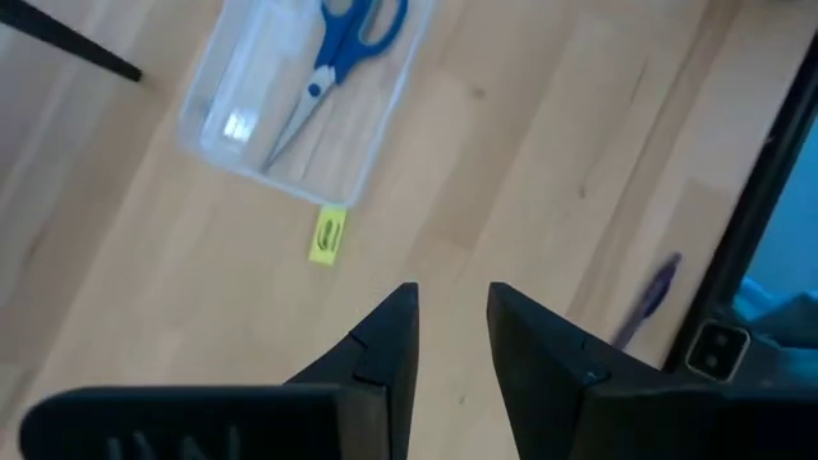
With respect to the fingertips, the blue-handled scissors shows up on the left side of the frame.
To get the tiny yellow block at pixel 327,235 to the position of the blue-handled scissors at pixel 345,50, move it in camera terms 1 inch right, 6 inches up and 0 inches forward.
